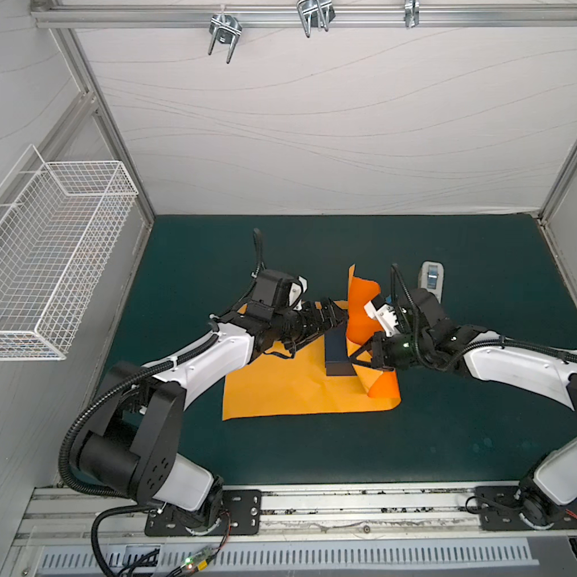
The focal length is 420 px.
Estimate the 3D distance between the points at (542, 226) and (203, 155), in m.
1.007
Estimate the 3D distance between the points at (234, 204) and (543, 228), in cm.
93.5
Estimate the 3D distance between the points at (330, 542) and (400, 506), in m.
0.139
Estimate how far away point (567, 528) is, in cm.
73.4
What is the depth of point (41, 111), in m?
0.822
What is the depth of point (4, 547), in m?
0.715
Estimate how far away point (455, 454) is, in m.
0.824
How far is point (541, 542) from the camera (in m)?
0.727
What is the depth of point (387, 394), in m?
0.831
